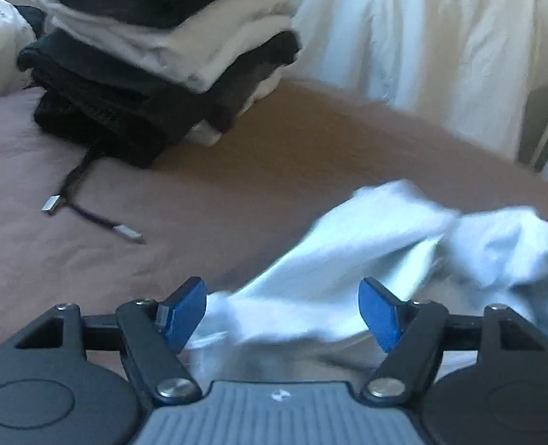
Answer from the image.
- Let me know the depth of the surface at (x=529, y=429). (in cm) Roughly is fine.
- 4cm.
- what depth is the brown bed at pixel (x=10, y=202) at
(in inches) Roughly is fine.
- 11in.
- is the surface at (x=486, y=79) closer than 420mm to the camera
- Nope.
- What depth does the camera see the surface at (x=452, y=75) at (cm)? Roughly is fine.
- 84cm.
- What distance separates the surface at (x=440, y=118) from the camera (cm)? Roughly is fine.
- 90cm.
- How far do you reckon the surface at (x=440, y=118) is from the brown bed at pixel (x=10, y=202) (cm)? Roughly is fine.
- 99cm.
